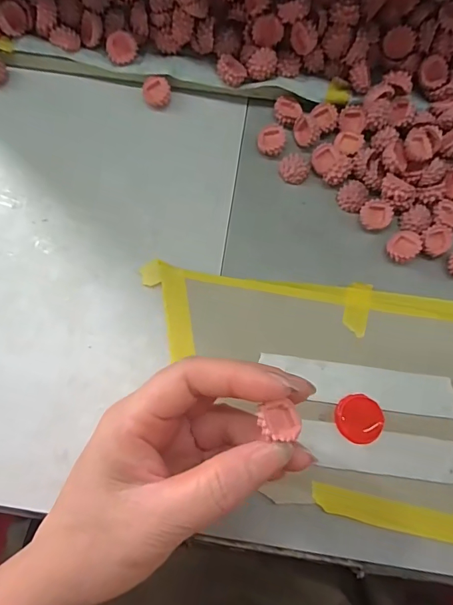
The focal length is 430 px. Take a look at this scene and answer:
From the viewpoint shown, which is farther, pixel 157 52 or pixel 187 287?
pixel 157 52

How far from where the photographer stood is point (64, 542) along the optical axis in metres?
0.176

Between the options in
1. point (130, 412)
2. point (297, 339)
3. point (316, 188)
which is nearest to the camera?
point (130, 412)

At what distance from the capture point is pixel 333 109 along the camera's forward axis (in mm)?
300

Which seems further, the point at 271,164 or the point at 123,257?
the point at 271,164

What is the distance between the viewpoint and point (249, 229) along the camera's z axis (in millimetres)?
286

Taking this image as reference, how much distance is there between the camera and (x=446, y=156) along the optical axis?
0.953 feet

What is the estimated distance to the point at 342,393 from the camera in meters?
0.253

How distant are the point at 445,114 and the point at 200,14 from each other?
6.70 inches

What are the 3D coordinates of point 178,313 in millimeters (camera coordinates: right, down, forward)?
(-30, 7, 263)

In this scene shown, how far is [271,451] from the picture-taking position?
0.585 ft

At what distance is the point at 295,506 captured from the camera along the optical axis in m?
0.237

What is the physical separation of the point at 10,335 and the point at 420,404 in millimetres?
248

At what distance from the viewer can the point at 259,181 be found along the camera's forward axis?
0.968 feet

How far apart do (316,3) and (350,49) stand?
0.034 metres

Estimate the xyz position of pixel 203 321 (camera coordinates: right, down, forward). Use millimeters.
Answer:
(-14, 12, 262)

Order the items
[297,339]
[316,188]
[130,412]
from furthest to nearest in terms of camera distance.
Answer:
[316,188]
[297,339]
[130,412]

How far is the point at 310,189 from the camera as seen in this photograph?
29.5cm

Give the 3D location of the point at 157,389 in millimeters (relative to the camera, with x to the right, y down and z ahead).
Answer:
(-30, 38, 184)

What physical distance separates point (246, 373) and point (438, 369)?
0.479 feet

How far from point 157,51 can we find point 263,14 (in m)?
0.073

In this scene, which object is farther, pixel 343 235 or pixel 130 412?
pixel 343 235

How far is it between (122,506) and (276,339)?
5.15 inches
